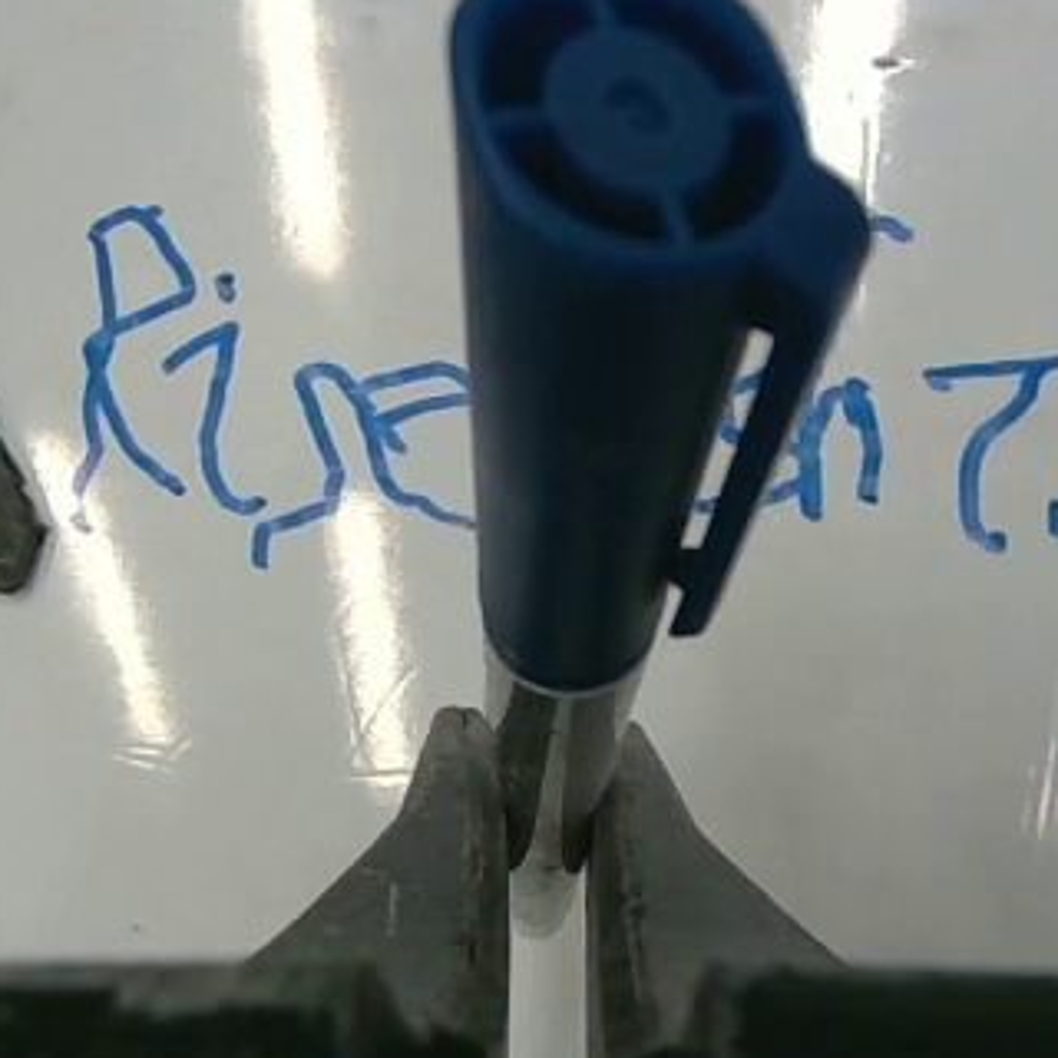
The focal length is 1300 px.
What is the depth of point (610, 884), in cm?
9.8
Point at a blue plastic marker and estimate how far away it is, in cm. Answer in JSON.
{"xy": [629, 279], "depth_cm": 4.5}
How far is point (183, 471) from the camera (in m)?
0.219
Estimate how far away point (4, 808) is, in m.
0.230
